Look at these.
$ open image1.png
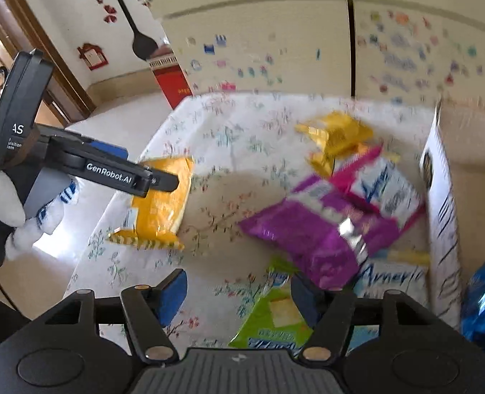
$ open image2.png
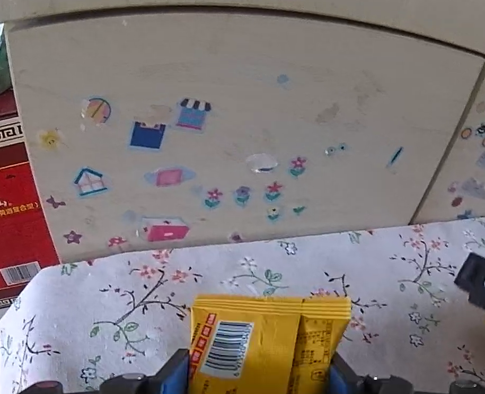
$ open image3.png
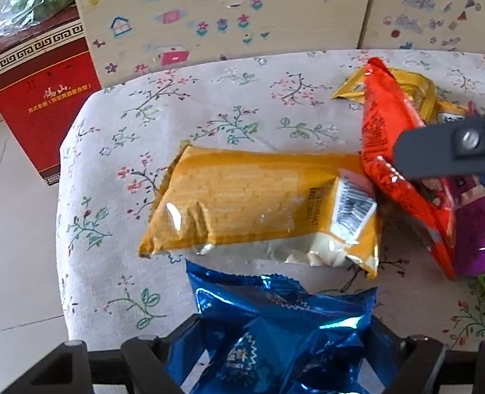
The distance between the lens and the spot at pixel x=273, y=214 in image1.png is 22 cm.
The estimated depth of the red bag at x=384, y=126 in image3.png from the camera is 15 cm.
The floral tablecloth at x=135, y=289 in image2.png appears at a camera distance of 22 cm.
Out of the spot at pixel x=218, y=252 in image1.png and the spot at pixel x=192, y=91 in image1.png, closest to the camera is the spot at pixel x=218, y=252 in image1.png.
